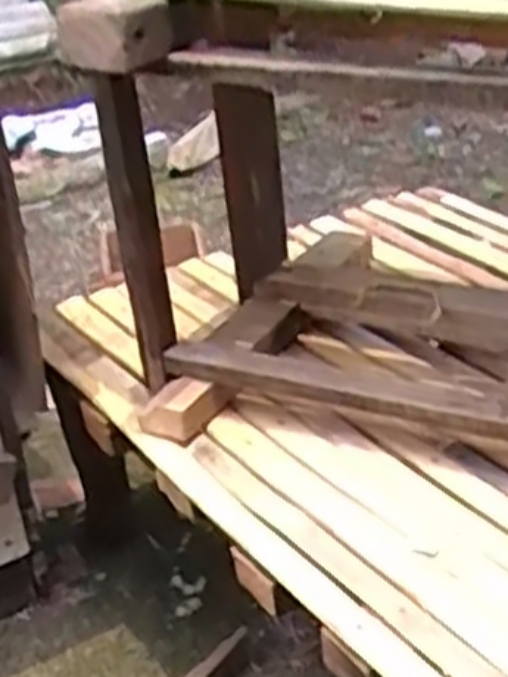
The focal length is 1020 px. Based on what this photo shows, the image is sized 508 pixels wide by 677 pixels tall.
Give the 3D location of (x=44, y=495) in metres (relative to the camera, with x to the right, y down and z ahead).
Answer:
(-0.310, 0.233, 1.509)

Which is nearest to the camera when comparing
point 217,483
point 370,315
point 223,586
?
point 217,483

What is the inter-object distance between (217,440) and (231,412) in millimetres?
42

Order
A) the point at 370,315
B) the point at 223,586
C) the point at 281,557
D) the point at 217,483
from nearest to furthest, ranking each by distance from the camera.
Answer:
1. the point at 281,557
2. the point at 217,483
3. the point at 370,315
4. the point at 223,586

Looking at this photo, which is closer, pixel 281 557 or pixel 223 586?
pixel 281 557

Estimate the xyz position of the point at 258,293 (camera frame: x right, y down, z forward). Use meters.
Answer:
(0.005, -0.048, 1.148)

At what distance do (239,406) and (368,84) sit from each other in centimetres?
34.9

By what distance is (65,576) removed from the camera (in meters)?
1.290

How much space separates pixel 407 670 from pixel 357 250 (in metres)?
0.669

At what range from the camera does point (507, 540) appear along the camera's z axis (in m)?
0.796

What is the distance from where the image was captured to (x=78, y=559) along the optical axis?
131.8 cm

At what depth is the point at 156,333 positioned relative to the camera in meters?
1.028

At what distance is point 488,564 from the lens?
0.765m

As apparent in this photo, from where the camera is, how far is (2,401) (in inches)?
43.71

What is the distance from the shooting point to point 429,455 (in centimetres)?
92.2

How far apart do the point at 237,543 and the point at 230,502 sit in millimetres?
50

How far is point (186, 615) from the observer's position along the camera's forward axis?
3.992ft

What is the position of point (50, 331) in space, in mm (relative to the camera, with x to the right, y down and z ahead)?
(-235, -5, 1208)

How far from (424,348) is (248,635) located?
411mm

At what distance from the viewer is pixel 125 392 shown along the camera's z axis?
109.0 cm

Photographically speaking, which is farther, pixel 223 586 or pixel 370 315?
pixel 223 586

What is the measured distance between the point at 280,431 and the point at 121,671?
0.376 metres
